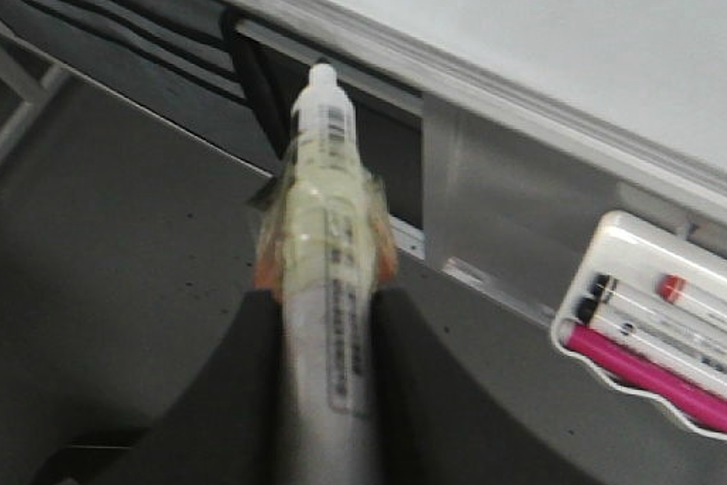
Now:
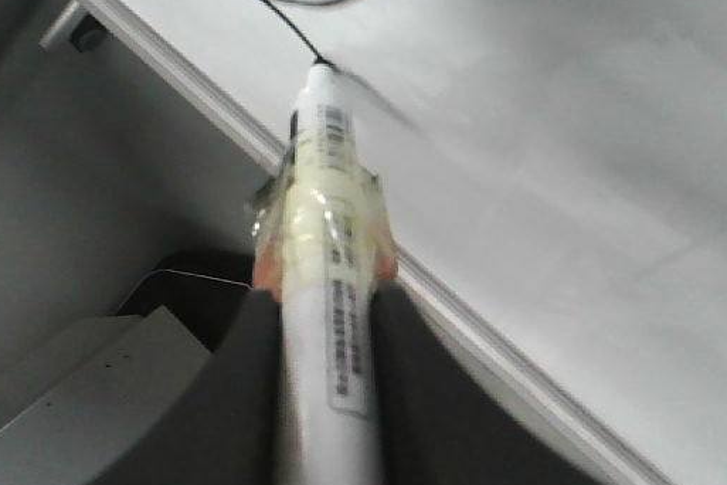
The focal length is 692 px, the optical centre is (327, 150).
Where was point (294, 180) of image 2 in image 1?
moved
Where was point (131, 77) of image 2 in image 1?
[23, 261]
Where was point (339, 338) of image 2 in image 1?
moved
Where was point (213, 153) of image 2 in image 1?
[113, 323]
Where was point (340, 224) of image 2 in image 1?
moved
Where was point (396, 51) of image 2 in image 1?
out of view
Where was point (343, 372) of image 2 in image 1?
moved
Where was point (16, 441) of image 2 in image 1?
out of view
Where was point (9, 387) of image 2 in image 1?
out of view
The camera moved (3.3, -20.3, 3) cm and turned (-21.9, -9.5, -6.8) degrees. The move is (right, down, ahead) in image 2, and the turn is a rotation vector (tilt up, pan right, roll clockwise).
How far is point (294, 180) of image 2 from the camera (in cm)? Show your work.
Match in image 1: it moved, so can't triangulate
Depth ≈ 13.4 cm
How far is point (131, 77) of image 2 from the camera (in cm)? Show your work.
Match in image 1: (23, 261)
Lens distortion: small
Without the rotation = (23, 261) rotated by (21.9, 9.5, 6.8) degrees = (153, -35)
Shift in y = -35 - 77 = -112 px
Pixels from centre = -35 - 150 = -185 px
Depth = (focal length * move down - pixels from centre * move ahead) / shift = (692 * (-20.3) - (-185) * 3) / (-112) = (-14047.6 - (-555)) / (-112) = -13492.6 / (-112) = 120.5 cm
